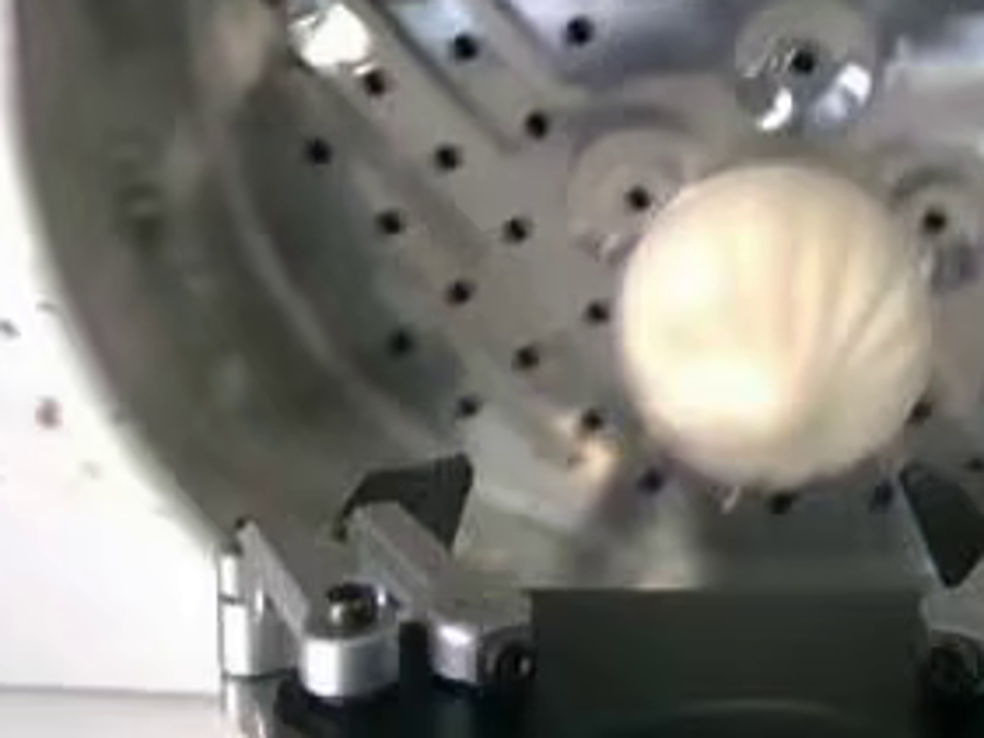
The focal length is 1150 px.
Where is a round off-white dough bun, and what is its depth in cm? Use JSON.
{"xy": [775, 313], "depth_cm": 24.5}
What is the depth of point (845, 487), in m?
0.31
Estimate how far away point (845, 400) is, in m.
0.25
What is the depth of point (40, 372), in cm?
47.9
